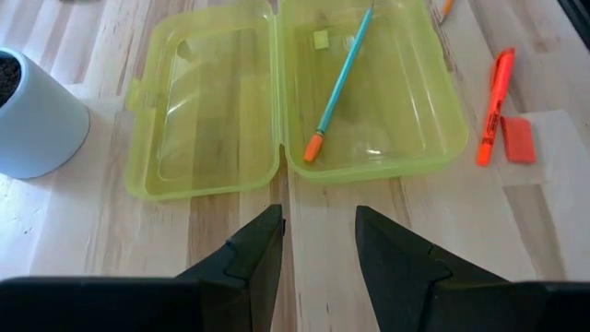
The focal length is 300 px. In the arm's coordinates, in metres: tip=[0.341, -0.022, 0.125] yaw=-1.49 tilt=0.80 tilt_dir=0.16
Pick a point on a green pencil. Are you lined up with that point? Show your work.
Green pencil: at (336, 88)
Going straight down, the gripper lands at: (325, 269)
Offset right in the picture: about 0.018 m
Offset up in the picture: about 0.167 m
Picture right, in the arm's axes = (cos(yaw), sin(yaw)) = (cos(-1.49), sin(-1.49)) = (0.081, -0.997)
Picture up, in the arm's axes = (-sin(yaw), cos(yaw)) = (0.997, 0.081)
Move = offset right * picture right + offset up * picture up = 0.018 * (0.081, -0.997) + 0.167 * (0.997, 0.081) = (0.168, -0.004) m
Target = tip + move = (0.341, -0.022) + (0.168, -0.004) = (0.509, -0.026) m
Distance to move = sqrt(0.168^2 + (-0.004)^2) = 0.168 m
Lined up (within 0.02 m)? 0.168 >= 0.02, so no
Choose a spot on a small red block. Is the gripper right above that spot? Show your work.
Small red block: at (519, 138)
Going straight down, the gripper lands at: (325, 269)
Offset right in the picture: about 0.176 m
Offset up in the picture: about 0.107 m
Picture right, in the arm's axes = (cos(yaw), sin(yaw)) = (cos(-1.49), sin(-1.49)) = (0.081, -0.997)
Picture up, in the arm's axes = (-sin(yaw), cos(yaw)) = (0.997, 0.081)
Move = offset right * picture right + offset up * picture up = 0.176 * (0.081, -0.997) + 0.107 * (0.997, 0.081) = (0.121, -0.167) m
Target = tip + move = (0.341, -0.022) + (0.121, -0.167) = (0.462, -0.189) m
Distance to move = sqrt(0.121^2 + (-0.167)^2) = 0.206 m
Lined up (within 0.02 m)? 0.206 >= 0.02, so no
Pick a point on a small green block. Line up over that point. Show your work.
Small green block: at (321, 39)
Going straight down, the gripper lands at: (325, 269)
Offset right in the picture: about 0.005 m
Offset up in the picture: about 0.240 m
Picture right, in the arm's axes = (cos(yaw), sin(yaw)) = (cos(-1.49), sin(-1.49)) = (0.081, -0.997)
Picture up, in the arm's axes = (-sin(yaw), cos(yaw)) = (0.997, 0.081)
Move = offset right * picture right + offset up * picture up = 0.005 * (0.081, -0.997) + 0.240 * (0.997, 0.081) = (0.240, 0.014) m
Target = tip + move = (0.341, -0.022) + (0.240, 0.014) = (0.581, -0.008) m
Distance to move = sqrt(0.240^2 + 0.014^2) = 0.240 m
Lined up to begin with (within 0.02 m)? 0.240 >= 0.02, so no
